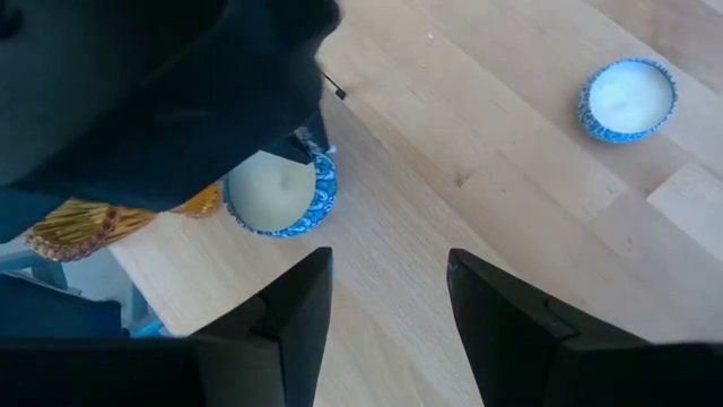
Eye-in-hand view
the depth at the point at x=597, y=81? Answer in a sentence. Along the camera's viewing axis, the point at x=597, y=81 is 28.1 cm out.
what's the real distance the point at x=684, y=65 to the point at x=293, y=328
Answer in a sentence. A string stretched from the point at x=684, y=65 to the point at x=293, y=328 would measure 38.1 cm.
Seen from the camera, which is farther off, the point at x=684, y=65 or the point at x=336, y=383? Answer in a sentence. For the point at x=684, y=65 versus the point at x=336, y=383, the deeper object is the point at x=684, y=65.
